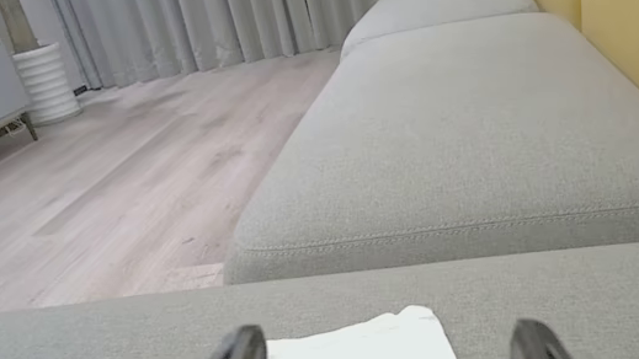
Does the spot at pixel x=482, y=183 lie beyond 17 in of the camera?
yes
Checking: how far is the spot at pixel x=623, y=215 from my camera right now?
22.7 in
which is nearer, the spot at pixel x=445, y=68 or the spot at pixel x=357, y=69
the spot at pixel x=445, y=68
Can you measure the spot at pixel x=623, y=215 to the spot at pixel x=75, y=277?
52.1 in
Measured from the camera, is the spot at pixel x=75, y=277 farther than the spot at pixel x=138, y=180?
no
